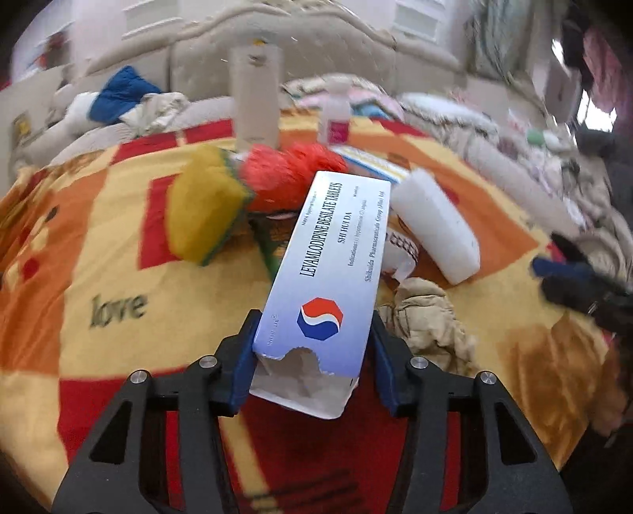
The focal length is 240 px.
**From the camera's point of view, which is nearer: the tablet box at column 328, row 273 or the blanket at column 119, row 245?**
the tablet box

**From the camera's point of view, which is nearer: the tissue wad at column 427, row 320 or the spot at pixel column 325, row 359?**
the spot at pixel column 325, row 359

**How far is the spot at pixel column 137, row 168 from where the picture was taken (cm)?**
26.8cm

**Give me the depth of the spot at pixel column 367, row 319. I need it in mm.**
95mm

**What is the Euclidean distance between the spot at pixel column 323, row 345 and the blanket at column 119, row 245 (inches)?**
8.1in

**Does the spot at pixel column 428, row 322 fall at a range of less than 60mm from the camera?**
nope

